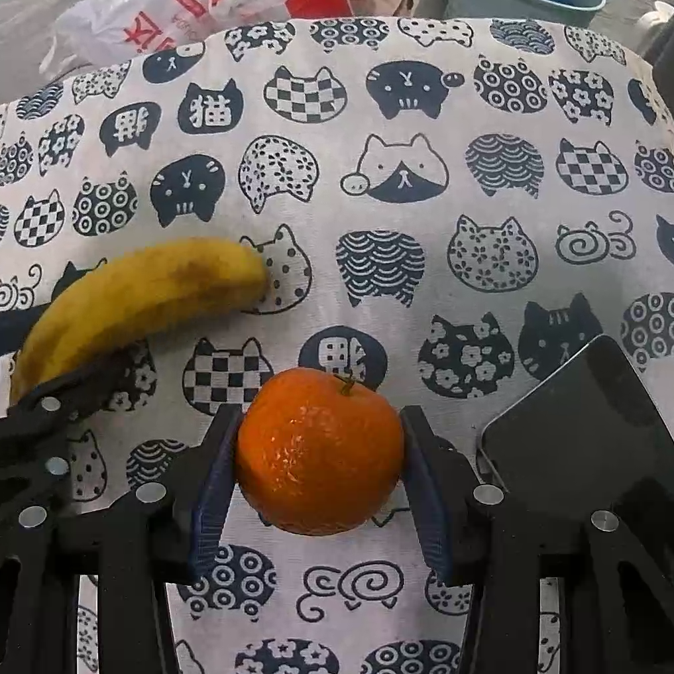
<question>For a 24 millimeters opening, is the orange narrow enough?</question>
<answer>No.</answer>
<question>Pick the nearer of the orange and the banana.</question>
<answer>The orange.</answer>
